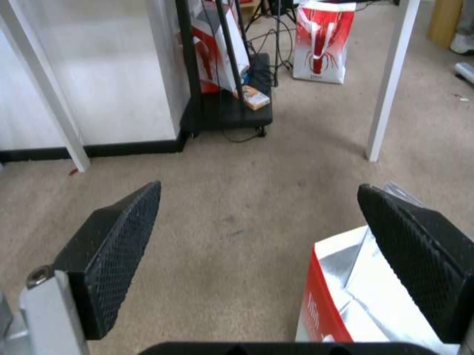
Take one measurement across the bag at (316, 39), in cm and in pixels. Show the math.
Physical span ≈ 26.1 cm
Edge pixels: (296, 37), (346, 43)
Apparent span = sqrt((346 - 296)^2 + (43 - 37)^2) = 50 px
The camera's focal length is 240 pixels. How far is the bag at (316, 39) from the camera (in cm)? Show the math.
Distance from the camera = focal length * physical span / apparent span = 240 * 26.1 / 50 = 125.3 cm
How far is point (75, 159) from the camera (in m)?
1.028
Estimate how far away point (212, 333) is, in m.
0.566
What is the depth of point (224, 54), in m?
1.004
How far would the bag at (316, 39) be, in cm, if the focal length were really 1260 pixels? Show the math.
Distance from the camera = focal length * physical span / apparent span = 1260 * 26.1 / 50 = 657.7 cm
